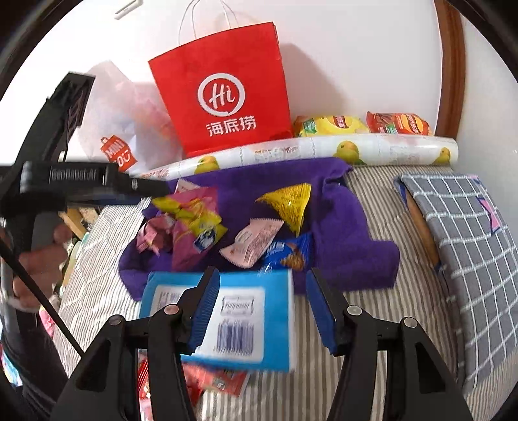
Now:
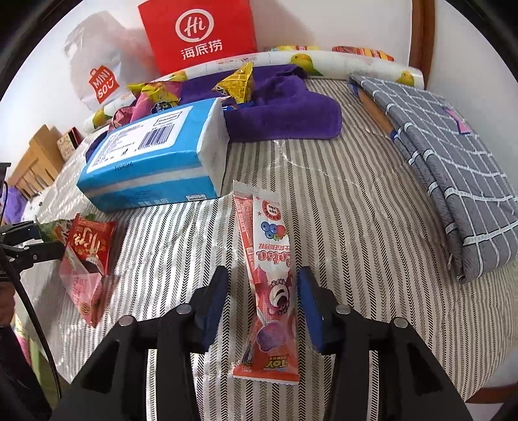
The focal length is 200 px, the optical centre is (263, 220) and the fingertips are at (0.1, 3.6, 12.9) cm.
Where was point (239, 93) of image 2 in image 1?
[293, 220]
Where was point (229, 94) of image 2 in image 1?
[281, 218]
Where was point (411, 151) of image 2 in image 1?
[450, 291]
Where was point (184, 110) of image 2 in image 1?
[255, 296]
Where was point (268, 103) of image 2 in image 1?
[322, 231]
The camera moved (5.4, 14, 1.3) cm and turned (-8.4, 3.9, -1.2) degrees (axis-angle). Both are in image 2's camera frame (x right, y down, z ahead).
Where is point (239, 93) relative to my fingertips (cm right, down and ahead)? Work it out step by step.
Match in image 1: (293, 220)
Lens distortion: too large to triangulate
Estimated depth ≈ 23.6 cm
Right of the camera ≈ -3.3 cm
Down from the camera ≈ -17.7 cm
Offset = (right, down, depth) − fingertips = (-3.3, -17.7, 23.6) − (0.1, 3.6, 12.9) = (-3.4, -21.3, 10.7) cm
Would closing now pinch that exact spot? no
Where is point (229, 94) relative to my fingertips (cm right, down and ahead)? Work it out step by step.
Match in image 1: (281, 218)
Lens distortion: too large to triangulate
Estimated depth ≈ 25.8 cm
Right of the camera ≈ -5.2 cm
Down from the camera ≈ -19.3 cm
Offset = (right, down, depth) − fingertips = (-5.2, -19.3, 25.8) − (0.1, 3.6, 12.9) = (-5.3, -22.9, 12.9) cm
Would closing now pinch that exact spot? no
